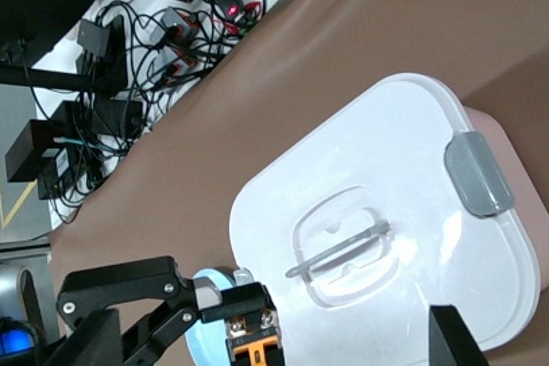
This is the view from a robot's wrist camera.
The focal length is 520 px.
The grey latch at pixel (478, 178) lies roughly 26.7 centimetres from the fingertips.
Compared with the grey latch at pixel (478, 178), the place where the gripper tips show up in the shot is lower.
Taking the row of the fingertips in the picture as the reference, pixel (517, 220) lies above it.
